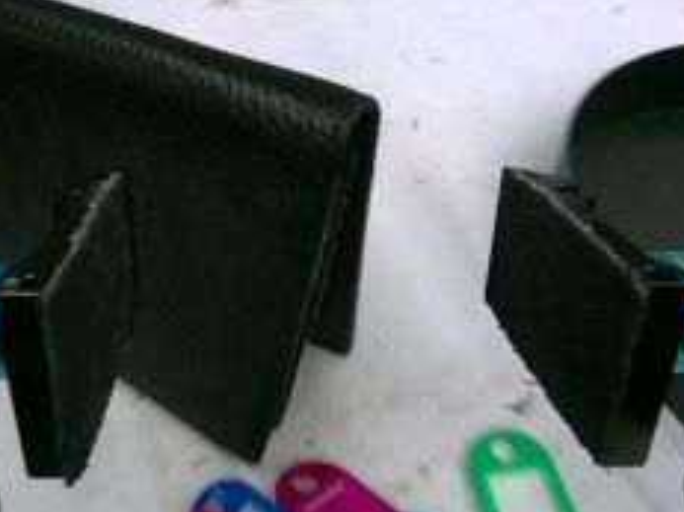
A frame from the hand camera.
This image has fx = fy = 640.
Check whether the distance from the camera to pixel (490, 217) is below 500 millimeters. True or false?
True
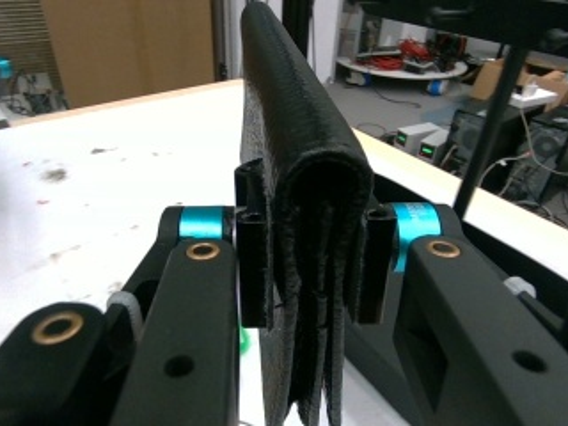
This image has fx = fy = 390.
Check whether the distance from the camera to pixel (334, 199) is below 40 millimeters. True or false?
False
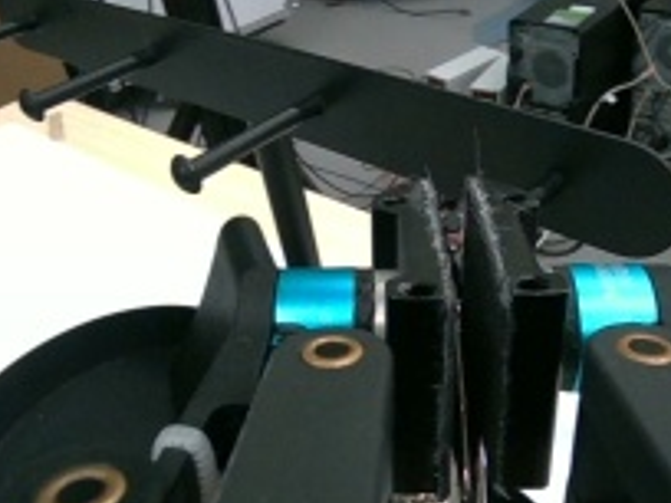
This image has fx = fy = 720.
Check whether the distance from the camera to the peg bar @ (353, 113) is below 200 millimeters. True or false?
True
